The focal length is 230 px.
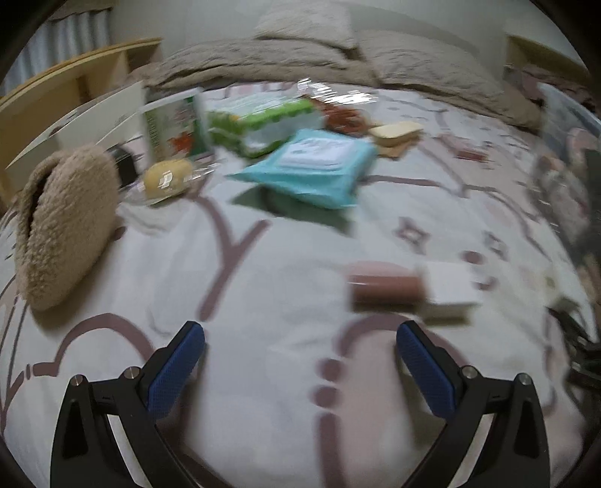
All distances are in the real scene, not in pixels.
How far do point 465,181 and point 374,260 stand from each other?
21.2 centimetres

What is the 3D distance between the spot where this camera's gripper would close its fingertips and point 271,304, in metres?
0.017

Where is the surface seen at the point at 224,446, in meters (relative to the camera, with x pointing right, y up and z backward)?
(-0.035, -0.090, -0.077)

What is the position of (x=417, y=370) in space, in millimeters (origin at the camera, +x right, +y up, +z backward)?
(52, -49, -82)

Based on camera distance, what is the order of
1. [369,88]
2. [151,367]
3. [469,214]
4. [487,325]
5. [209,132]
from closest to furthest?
[151,367]
[487,325]
[469,214]
[209,132]
[369,88]

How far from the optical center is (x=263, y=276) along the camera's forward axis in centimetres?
14.2

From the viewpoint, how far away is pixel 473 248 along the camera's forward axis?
15.3cm

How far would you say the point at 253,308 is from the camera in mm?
129

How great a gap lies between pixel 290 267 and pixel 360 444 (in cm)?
11.1

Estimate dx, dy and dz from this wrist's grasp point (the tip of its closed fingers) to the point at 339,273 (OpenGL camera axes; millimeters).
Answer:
(26, 24, -12)

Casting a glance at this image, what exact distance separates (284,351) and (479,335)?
12.1 cm

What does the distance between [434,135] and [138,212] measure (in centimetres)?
47.6

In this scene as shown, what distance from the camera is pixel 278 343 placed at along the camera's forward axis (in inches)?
4.52

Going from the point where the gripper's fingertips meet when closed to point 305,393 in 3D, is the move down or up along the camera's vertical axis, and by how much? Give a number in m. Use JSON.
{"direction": "down", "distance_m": 0.031}

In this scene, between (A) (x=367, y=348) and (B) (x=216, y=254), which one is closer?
(A) (x=367, y=348)

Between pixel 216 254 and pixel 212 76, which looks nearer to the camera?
pixel 216 254

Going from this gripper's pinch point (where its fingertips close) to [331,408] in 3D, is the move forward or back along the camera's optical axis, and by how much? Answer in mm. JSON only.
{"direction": "back", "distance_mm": 39}

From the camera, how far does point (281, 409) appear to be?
3.62 inches

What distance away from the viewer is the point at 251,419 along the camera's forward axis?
8.8cm

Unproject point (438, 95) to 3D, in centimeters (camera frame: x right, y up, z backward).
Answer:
(50.7, 58.3, -56.0)

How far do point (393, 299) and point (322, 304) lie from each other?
1.65 inches

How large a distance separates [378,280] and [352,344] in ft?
0.129

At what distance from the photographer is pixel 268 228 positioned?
0.561 feet

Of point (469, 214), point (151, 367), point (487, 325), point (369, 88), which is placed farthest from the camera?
point (369, 88)

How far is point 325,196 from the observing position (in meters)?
0.165

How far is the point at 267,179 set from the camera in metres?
0.183

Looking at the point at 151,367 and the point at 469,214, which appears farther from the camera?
the point at 469,214
